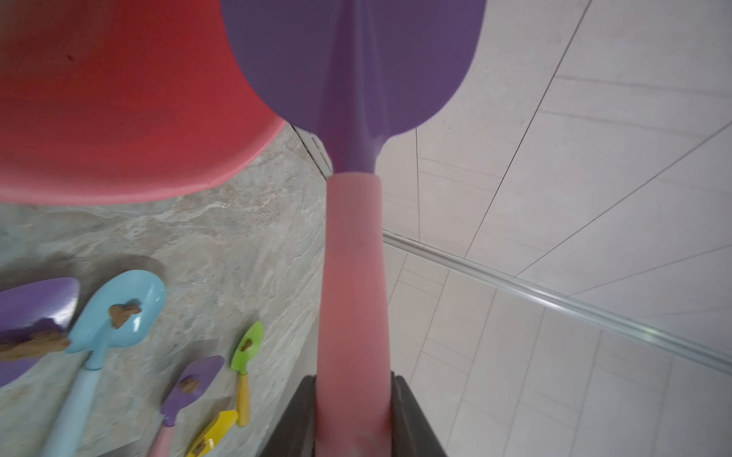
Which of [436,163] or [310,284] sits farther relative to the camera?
[310,284]

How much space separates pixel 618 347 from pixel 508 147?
63.2 cm

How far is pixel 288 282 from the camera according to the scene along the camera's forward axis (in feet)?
1.79

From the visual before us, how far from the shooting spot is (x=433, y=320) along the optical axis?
726 mm

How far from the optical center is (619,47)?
19.2 centimetres

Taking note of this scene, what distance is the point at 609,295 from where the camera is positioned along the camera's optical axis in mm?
545

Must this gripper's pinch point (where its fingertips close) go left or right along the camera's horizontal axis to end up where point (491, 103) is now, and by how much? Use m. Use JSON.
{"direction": "right", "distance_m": 0.146}

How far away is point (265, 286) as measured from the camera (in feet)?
1.56

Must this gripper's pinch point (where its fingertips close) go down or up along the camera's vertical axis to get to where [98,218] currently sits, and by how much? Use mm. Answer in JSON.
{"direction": "up", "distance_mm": 70}

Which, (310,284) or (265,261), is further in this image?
(310,284)

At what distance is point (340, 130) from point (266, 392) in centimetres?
68.5

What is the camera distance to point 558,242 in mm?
455

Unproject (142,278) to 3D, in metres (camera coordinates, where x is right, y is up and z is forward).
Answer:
(-0.223, -0.037, 0.268)

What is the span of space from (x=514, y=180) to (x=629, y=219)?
0.15 meters

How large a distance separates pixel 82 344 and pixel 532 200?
57.0 centimetres

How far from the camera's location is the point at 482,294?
0.71 meters

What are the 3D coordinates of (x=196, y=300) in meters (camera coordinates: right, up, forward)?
(-0.218, -0.077, 0.349)

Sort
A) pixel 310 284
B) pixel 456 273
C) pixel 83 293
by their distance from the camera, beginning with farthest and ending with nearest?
pixel 456 273 > pixel 310 284 > pixel 83 293

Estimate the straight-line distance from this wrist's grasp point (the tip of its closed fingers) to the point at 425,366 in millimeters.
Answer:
688

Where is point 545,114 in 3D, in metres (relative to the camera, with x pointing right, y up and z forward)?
(0.195, 0.121, 0.262)

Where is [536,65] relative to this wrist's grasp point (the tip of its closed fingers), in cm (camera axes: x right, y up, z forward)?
(16.1, 19.6, 13.2)

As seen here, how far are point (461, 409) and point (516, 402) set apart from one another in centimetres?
13.3

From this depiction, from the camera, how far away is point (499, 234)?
52.0cm

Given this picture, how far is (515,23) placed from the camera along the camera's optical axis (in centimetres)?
20.6

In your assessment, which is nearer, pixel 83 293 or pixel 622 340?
pixel 83 293

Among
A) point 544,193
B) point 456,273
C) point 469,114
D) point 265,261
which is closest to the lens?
point 469,114
